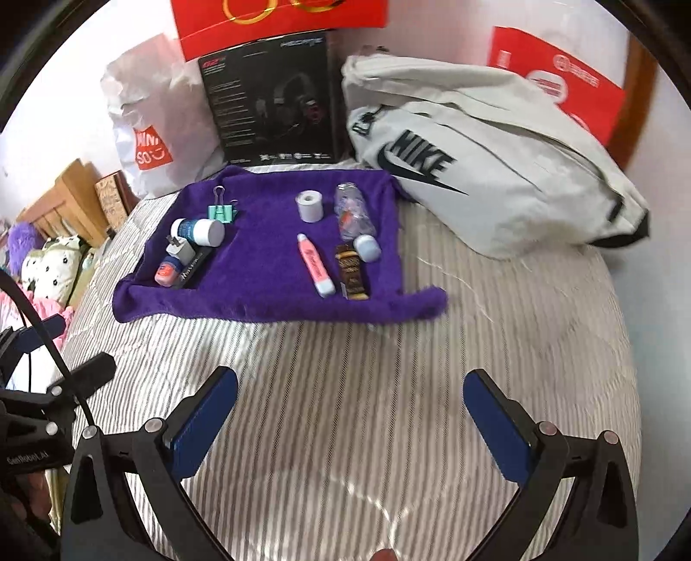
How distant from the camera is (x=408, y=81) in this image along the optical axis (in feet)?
0.80

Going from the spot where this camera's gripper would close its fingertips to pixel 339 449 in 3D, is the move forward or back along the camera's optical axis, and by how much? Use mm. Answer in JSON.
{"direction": "forward", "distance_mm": 64}

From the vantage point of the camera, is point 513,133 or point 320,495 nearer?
point 320,495

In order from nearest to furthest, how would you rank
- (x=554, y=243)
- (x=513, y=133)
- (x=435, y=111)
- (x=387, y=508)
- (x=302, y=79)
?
1. (x=387, y=508)
2. (x=513, y=133)
3. (x=435, y=111)
4. (x=302, y=79)
5. (x=554, y=243)

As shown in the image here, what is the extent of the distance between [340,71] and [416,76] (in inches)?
4.87

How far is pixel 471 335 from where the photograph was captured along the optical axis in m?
0.24

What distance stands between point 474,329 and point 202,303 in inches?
10.98

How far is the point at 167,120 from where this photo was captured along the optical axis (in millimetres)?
270

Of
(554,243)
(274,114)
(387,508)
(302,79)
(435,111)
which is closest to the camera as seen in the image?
(387,508)

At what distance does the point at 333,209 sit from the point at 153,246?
25.9 centimetres

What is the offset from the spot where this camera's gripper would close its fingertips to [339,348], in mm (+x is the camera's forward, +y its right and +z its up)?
(114, -13, -15)

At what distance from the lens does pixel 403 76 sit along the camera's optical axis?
23.6cm

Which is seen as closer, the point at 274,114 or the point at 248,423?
the point at 248,423

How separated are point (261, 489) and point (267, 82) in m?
0.49

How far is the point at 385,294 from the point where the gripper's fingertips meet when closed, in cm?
10.7

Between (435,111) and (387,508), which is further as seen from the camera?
(435,111)

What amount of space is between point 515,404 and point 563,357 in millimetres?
232

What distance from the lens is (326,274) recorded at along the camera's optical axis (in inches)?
10.56

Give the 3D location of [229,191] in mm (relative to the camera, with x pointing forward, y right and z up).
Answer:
(358, -188, 157)

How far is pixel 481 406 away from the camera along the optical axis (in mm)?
88

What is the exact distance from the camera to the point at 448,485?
169 millimetres

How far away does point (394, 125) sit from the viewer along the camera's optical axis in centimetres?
29.3

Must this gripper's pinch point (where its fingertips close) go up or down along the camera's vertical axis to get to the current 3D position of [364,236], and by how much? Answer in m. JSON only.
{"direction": "up", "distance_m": 0.097}

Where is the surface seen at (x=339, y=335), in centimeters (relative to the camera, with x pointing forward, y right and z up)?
(25.0, -1.2, -4.0)

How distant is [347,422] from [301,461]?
52 mm

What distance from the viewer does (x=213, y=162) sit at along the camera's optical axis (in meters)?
0.41

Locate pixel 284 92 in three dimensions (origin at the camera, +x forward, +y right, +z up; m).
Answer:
(0.302, -0.100, 0.297)
